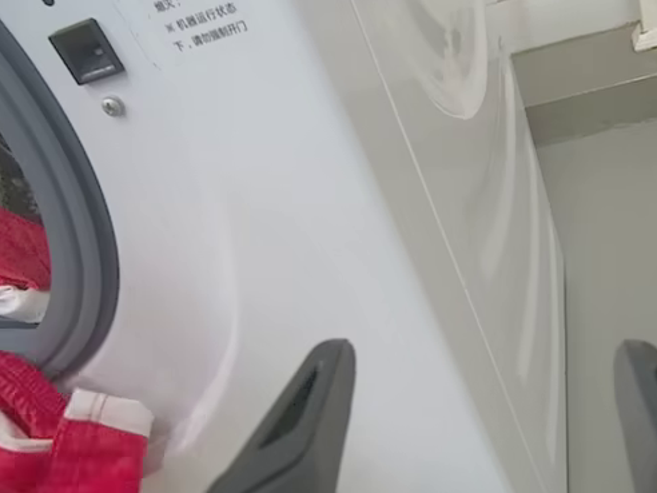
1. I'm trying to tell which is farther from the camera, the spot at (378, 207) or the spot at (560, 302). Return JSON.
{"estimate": "spot at (560, 302)"}
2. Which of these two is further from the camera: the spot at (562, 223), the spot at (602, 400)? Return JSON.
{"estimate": "spot at (562, 223)"}
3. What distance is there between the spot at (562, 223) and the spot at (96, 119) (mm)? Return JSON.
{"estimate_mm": 700}
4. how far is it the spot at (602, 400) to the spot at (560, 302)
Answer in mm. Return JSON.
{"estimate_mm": 127}
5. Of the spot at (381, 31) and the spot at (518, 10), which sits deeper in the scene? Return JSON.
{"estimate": "spot at (518, 10)"}
